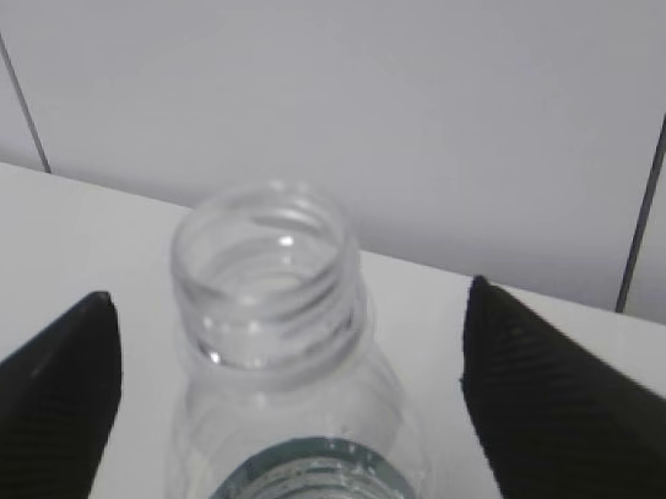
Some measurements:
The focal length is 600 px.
Please estimate the fingertips' distance from the bottle. (Unit: cm) Return JSON. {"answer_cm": 16.9}
